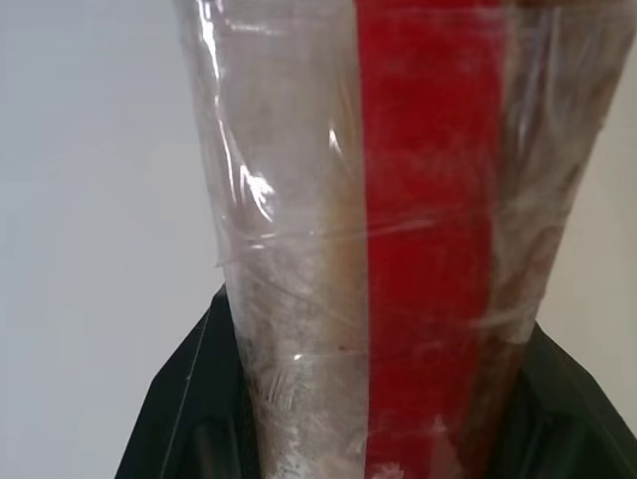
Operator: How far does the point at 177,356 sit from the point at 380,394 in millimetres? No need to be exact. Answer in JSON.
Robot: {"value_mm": 29}
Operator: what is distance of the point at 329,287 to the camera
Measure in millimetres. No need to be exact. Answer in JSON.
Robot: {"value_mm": 61}
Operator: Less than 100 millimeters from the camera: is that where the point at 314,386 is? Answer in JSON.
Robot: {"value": true}
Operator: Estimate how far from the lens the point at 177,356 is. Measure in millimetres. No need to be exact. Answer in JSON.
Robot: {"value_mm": 67}
